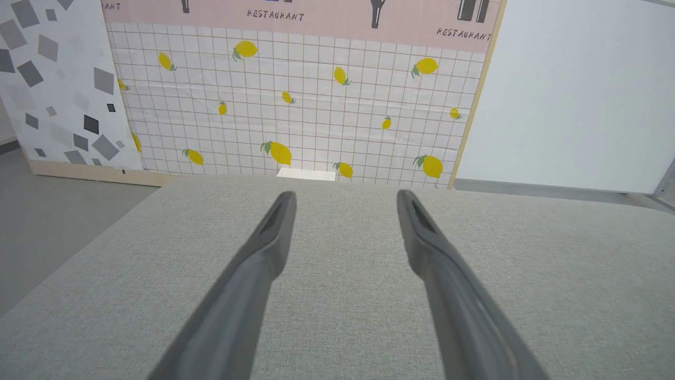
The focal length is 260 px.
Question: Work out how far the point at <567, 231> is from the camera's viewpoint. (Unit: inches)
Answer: The depth is 14.8 in.

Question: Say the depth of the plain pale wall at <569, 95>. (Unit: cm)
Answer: Its depth is about 100.1 cm.

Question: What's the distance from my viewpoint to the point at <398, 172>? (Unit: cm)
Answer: About 99.4 cm from the camera.

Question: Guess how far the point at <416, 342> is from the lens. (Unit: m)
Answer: Looks like 0.216 m.

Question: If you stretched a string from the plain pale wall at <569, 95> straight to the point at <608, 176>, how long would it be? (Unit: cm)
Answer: Around 50.7 cm, point to point.

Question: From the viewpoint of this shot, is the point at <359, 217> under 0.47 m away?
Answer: Yes

